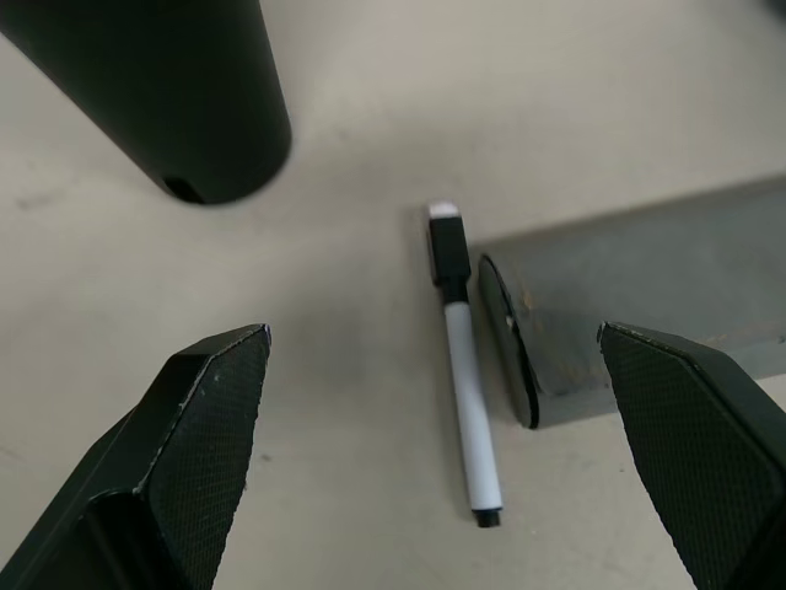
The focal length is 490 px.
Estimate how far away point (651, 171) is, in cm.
19.7
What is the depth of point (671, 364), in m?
0.076
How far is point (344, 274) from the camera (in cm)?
18.5
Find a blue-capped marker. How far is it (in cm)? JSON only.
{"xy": [451, 269], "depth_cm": 17.2}
